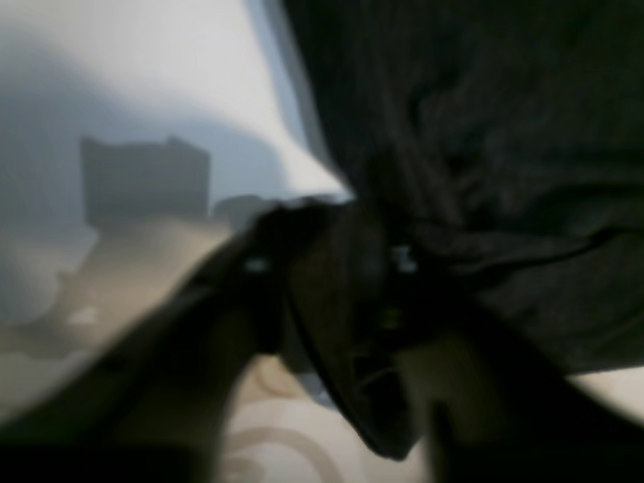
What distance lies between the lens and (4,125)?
4.95 inches

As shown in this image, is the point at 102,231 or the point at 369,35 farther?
the point at 102,231

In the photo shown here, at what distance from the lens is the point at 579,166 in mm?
118

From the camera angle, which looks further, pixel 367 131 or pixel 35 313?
pixel 35 313

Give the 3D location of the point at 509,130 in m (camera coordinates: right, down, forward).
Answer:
(0.058, -0.035, 0.113)

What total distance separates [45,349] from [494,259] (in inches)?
7.37

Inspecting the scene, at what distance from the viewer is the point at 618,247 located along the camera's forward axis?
0.415 ft

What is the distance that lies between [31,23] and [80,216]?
6.3 centimetres

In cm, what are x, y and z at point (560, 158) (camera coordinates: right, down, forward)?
(7.7, -2.7, 11.7)

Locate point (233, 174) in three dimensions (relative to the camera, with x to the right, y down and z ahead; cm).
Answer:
(-3.1, -2.4, 12.8)

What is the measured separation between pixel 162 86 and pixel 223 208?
4.4cm

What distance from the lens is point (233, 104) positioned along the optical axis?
12.0cm

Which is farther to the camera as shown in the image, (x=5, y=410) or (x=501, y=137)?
(x=5, y=410)

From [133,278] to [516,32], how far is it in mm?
155

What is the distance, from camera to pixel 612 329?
135 millimetres

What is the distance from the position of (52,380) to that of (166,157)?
0.12m

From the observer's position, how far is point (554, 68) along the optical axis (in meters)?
0.11

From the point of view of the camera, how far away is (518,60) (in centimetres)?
10.6

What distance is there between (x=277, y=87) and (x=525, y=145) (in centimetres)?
8.1

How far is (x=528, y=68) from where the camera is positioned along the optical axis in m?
0.11

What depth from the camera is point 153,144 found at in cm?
12.5
